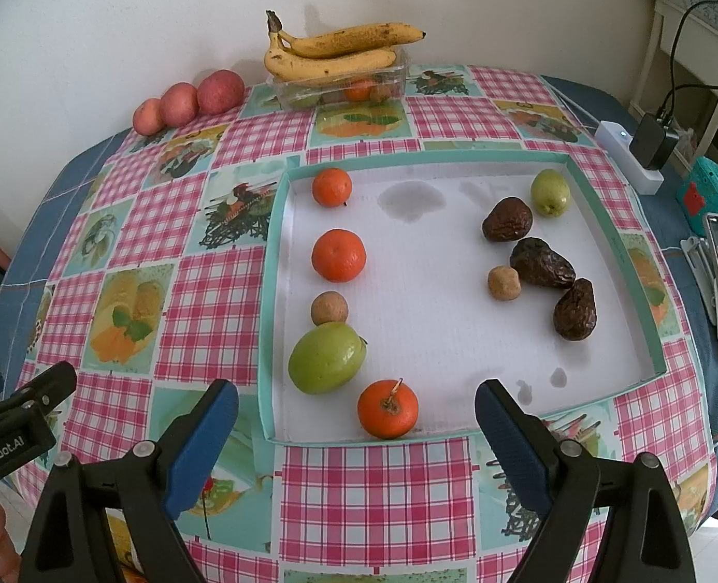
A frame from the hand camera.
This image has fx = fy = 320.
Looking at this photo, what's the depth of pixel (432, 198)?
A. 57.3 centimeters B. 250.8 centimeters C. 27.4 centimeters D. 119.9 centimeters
C
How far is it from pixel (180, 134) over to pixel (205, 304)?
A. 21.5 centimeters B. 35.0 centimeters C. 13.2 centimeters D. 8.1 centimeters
B
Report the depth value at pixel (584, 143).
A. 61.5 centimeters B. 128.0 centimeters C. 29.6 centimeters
C
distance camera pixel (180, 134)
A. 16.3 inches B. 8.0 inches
A
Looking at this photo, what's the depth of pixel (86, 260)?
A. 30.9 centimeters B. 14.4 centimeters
A
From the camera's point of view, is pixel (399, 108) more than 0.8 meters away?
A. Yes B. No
B
